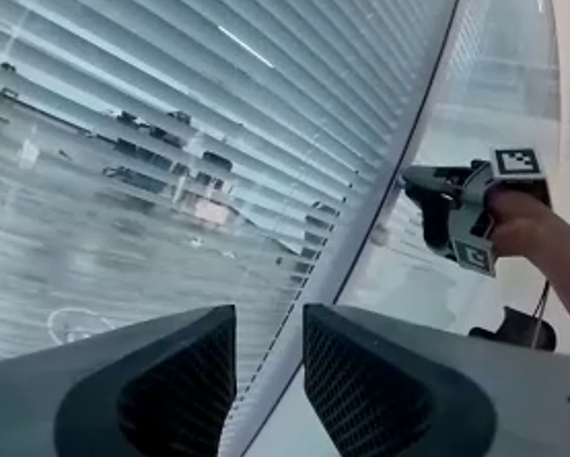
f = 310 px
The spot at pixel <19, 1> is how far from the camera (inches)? 5.3
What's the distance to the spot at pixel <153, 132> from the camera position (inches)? 9.5
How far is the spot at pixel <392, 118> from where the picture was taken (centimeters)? 43.1
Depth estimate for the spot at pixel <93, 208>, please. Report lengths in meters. 0.239
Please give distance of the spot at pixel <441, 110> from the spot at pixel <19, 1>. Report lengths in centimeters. 61.2
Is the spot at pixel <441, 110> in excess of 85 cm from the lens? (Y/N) N
